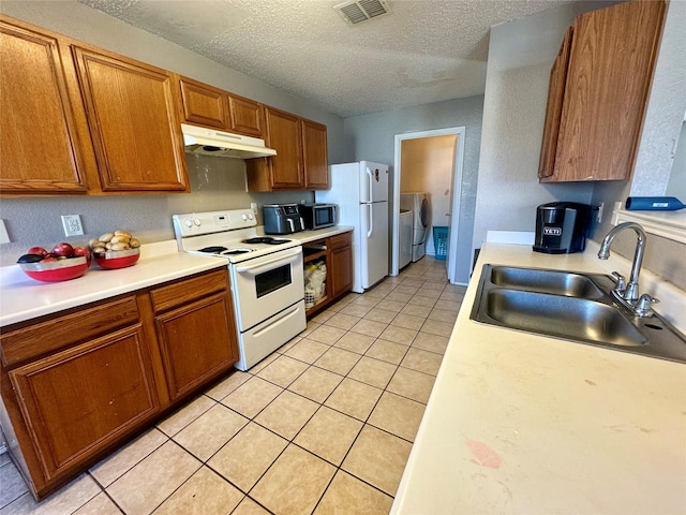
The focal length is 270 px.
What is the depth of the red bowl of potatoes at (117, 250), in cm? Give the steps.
Opposite edges: (88, 246), (140, 246)
True size ≈ 29.4 cm
Size in pixels = 140 − 88 = 52 px
Depth = focal length × true size ÷ size in pixels = 270 × 29.4 ÷ 52 = 152.7 cm
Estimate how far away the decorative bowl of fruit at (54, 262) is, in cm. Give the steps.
Opposite edges: (18, 264), (90, 253)
True size ≈ 35.4 cm
Size in pixels = √((90 − 18)² + (264 − 253)²) = 73 px
Depth = focal length × true size ÷ size in pixels = 270 × 35.4 ÷ 73 = 130.9 cm
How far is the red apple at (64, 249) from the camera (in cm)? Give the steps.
Opposite edges: (51, 250), (74, 250)
True size ≈ 11.3 cm
Size in pixels = 74 − 51 = 23 px
Depth = focal length × true size ÷ size in pixels = 270 × 11.3 ÷ 23 = 132.7 cm
